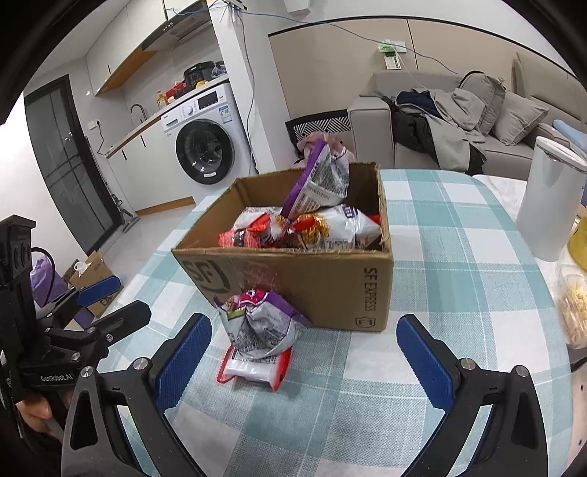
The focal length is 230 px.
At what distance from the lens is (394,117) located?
32.93 inches

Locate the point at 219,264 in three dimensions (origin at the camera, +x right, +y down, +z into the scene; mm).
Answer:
(-70, 9, 178)

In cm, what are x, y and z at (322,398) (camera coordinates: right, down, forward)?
(1.6, 12.1, 15.9)

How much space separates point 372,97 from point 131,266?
2189 mm

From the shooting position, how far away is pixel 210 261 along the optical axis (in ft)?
0.59

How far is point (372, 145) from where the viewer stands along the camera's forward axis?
3.026 ft

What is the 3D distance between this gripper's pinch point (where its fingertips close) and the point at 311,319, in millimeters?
79

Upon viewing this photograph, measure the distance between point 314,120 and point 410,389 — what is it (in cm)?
181.2

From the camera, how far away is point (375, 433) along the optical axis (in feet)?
0.41

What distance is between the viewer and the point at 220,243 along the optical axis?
0.23 m

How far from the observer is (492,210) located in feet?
0.90

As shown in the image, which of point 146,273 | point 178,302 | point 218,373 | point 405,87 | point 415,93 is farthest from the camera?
point 405,87

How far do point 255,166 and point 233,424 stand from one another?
155.0 cm

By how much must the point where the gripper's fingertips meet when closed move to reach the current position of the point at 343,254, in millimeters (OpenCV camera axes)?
(24, -36, 9)

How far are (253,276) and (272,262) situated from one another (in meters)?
0.03

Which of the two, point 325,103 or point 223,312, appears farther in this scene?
point 325,103

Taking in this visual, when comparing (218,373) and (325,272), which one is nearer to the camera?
(325,272)

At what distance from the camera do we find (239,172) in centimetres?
146.9

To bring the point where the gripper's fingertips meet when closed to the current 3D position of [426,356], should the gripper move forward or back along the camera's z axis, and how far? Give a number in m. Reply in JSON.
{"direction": "back", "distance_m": 0.056}

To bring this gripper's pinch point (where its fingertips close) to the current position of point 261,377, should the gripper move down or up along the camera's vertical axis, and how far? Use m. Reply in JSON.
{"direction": "down", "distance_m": 0.065}

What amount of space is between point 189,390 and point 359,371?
167 millimetres

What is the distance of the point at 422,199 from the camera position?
337 mm

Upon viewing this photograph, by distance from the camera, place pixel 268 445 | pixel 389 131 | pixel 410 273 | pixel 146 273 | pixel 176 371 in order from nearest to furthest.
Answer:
pixel 176 371, pixel 268 445, pixel 410 273, pixel 146 273, pixel 389 131

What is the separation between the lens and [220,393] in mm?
174

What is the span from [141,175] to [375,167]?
8.187ft

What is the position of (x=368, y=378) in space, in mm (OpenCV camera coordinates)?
(55, 105, 163)

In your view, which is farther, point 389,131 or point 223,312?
point 389,131
